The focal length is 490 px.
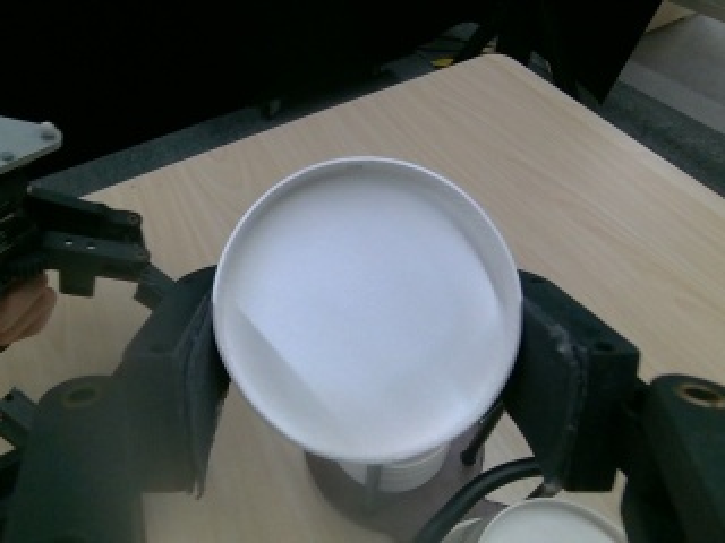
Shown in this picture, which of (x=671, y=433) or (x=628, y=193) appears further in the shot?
(x=628, y=193)

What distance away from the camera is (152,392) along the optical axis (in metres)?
0.065

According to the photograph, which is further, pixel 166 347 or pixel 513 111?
pixel 513 111

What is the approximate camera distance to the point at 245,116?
1.501 meters

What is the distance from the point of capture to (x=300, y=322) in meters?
0.082

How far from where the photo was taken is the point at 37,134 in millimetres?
176

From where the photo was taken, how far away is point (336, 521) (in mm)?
279

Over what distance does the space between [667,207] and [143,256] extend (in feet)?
1.325

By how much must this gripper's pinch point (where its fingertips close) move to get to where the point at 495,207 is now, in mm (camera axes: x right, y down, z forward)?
(112, -61, 315)

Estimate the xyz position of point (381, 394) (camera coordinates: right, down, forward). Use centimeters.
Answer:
(0.3, 2.0, 8.0)

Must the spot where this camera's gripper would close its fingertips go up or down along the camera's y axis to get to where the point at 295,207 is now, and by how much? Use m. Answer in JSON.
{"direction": "up", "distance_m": 0.017}

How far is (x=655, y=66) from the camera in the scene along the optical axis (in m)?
1.645

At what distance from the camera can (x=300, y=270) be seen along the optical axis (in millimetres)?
83

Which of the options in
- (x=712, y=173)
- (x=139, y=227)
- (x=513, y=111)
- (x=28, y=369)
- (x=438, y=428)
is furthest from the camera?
(x=712, y=173)

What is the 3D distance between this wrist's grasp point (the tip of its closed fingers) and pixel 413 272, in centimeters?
3.1

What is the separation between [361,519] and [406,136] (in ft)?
1.137

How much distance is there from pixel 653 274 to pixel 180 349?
39.4cm

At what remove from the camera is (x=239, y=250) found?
8.1cm

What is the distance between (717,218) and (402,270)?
1.407ft

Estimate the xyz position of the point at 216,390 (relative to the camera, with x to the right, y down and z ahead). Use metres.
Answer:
(-0.025, 0.021, 0.083)

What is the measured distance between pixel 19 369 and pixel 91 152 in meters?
1.019

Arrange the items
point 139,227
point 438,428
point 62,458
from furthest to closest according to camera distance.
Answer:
1. point 139,227
2. point 438,428
3. point 62,458

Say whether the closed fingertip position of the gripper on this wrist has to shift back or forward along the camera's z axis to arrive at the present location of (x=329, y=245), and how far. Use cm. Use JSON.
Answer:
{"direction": "back", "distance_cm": 2.9}

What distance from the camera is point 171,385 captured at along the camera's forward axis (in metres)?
0.065

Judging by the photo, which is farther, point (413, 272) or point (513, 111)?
point (513, 111)

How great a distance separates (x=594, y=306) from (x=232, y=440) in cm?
26.7

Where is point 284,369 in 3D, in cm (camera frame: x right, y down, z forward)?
(-1.3, 1.6, 8.0)
